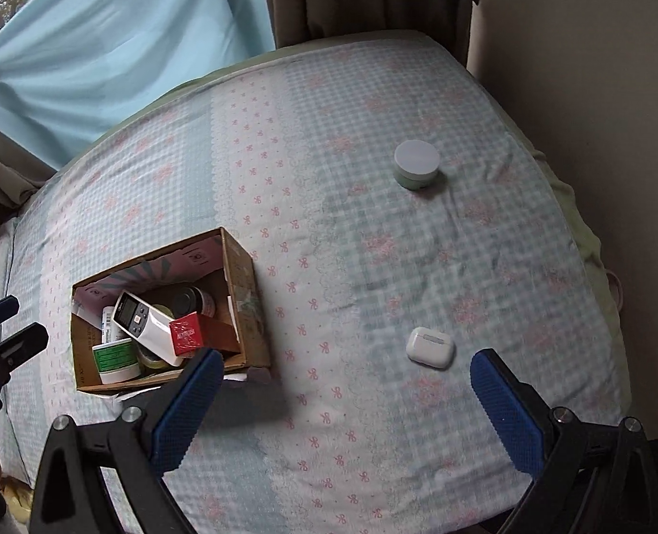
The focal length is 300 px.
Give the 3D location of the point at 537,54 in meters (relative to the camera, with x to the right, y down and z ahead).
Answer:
(0.465, -0.488, 0.403)

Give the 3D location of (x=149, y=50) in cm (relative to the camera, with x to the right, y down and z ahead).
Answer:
(-57.6, -67.4, 59.8)

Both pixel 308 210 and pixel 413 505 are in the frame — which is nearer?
pixel 413 505

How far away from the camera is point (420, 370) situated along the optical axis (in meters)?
0.333

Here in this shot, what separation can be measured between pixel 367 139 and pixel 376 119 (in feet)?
0.174

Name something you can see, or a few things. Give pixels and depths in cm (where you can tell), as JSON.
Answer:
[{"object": "cardboard box", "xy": [244, 276], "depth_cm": 35.8}, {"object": "white lid", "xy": [416, 163], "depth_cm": 38.6}, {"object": "beige wall", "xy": [607, 84]}, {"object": "blue curtain", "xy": [119, 51]}, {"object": "white earbud case", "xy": [431, 346], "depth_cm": 33.0}]

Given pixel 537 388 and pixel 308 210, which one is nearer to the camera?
pixel 537 388

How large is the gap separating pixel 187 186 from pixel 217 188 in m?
0.068

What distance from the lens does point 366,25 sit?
0.592m

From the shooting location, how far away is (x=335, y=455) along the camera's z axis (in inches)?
12.22

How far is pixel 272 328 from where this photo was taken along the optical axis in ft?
1.254

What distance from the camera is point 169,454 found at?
64mm

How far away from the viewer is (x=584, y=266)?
0.328 metres

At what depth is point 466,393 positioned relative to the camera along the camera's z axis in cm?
31.1

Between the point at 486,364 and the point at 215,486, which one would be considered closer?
the point at 486,364

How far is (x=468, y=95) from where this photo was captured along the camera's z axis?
45.9 cm

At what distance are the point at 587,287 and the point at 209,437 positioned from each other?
59.2 cm

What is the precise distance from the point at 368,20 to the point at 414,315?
29.96 inches
